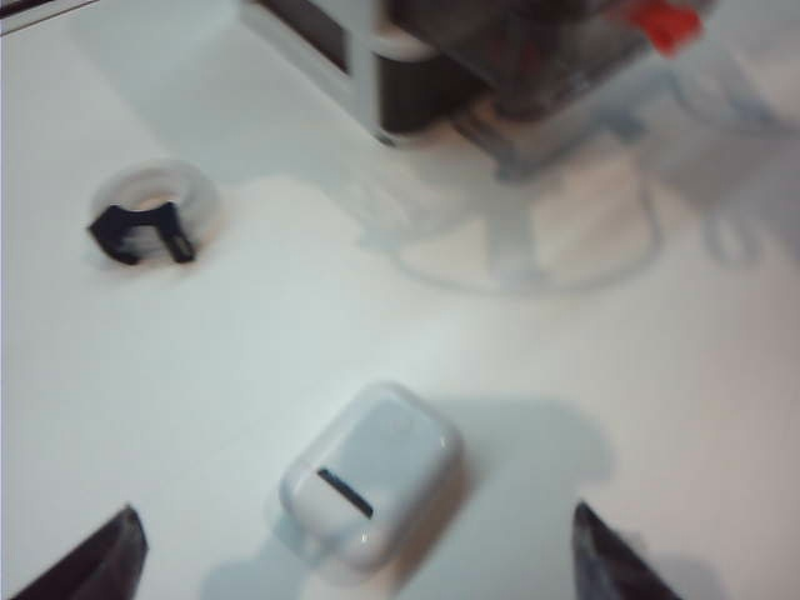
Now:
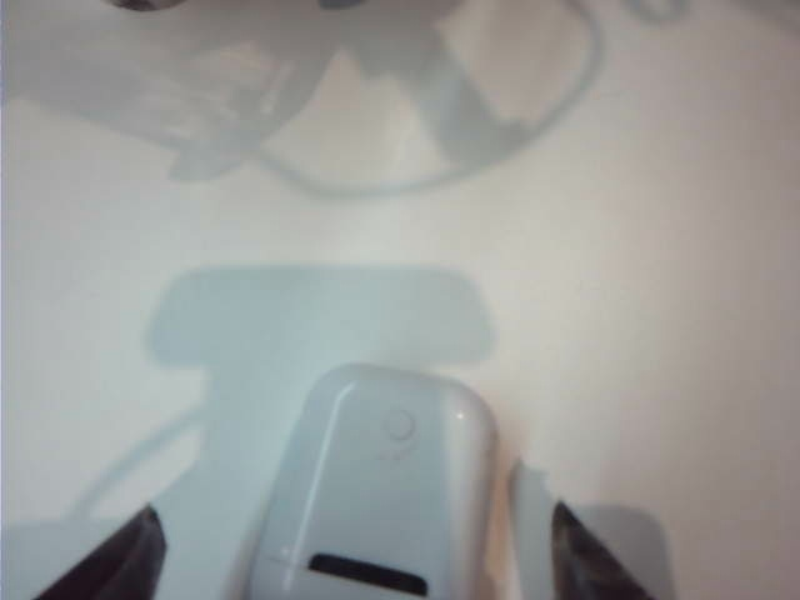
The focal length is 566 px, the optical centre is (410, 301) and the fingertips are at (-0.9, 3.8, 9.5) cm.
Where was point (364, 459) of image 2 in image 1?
[375, 433]
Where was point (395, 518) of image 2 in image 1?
[375, 470]
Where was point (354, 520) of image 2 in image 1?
[353, 461]
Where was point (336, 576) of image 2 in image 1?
[329, 484]
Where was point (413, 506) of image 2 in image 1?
[387, 469]
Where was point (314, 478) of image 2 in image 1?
[344, 430]
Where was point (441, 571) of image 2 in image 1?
[385, 509]
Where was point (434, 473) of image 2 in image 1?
[408, 457]
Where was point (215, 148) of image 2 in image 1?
[387, 237]
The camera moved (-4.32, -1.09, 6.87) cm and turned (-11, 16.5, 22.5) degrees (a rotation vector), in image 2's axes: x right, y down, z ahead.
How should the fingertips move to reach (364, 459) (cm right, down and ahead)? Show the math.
Match in image 1: (375, 433)
Lens distortion: small
With the camera's turn undone = (375, 433) rotated by (11, -16.5, -22.5) degrees = (246, 363)
Parallax in x = 246 - 364 = -118 px
Pixels from centre = 246 - 410 = -164 px
Depth = (focal length * move right - pixels from centre * move ahead) / parallax = (566 * (-4.32) - (-164) * 6.87) / (-118) = (-2445.12 - (-1126.68)) / (-118) = -1318.44 / (-118) = 11.2 cm
Right of the camera = (x - centre x) * depth / focal length = (364 - 410) * 11.2 / 566 = -0.9 cm
Down from the camera = (y - centre y) * depth / focal length = (459 - 301) * 11.2 / 566 = 3.1 cm
Offset = (right, down, depth) - fingertips = (-0.9, 3.1, 11.2) - (-0.9, 3.8, 9.5) = (0.0, -0.7, 1.7) cm
Between the fingers? no
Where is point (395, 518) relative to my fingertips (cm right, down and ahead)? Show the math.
Match in image 1: (375, 470)
Lens distortion: small
With the camera's turn undone = (375, 470) rotated by (11, -16.5, -22.5) degrees = (261, 396)
Parallax in x = 261 - 395 = -134 px
Pixels from centre = 261 - 410 = -149 px
Depth = (focal length * move right - pixels from centre * move ahead) / parallax = (566 * (-4.32) - (-149) * 6.87) / (-134) = (-2445.12 - (-1023.63)) / (-134) = -1421.49 / (-134) = 10.6 cm
Right of the camera = (x - centre x) * depth / focal length = (395 - 410) * 10.6 / 566 = -0.3 cm
Down from the camera = (y - centre y) * depth / focal length = (518 - 301) * 10.6 / 566 = 4.1 cm
Offset = (right, down, depth) - fingertips = (-0.3, 4.1, 10.6) - (-0.9, 3.8, 9.5) = (0.6, 0.3, 1.1) cm
Between the fingers? maybe
